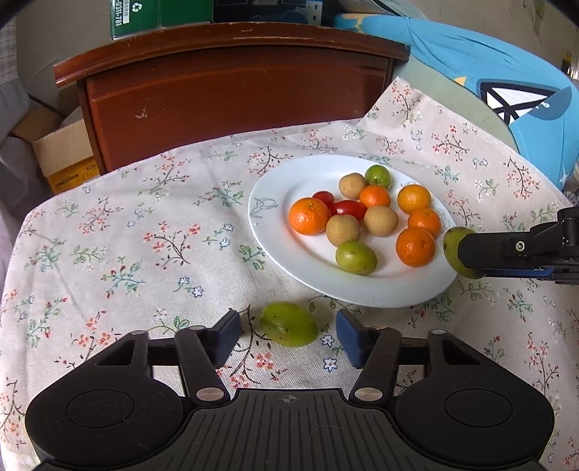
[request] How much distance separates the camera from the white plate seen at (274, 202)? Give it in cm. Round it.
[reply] 24 cm.
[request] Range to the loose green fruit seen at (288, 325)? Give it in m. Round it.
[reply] 0.15 m.
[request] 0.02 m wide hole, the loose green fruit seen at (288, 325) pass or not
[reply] No.
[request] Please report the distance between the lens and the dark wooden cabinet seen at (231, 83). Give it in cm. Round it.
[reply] 28 cm.
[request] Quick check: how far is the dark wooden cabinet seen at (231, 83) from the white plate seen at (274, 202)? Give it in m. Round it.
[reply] 0.17 m.
